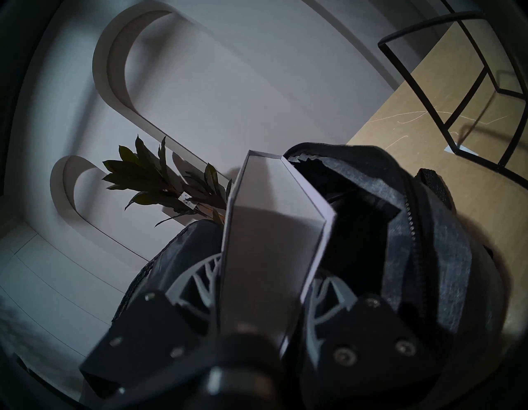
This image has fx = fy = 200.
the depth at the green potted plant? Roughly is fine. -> About 1214 millimetres from the camera.
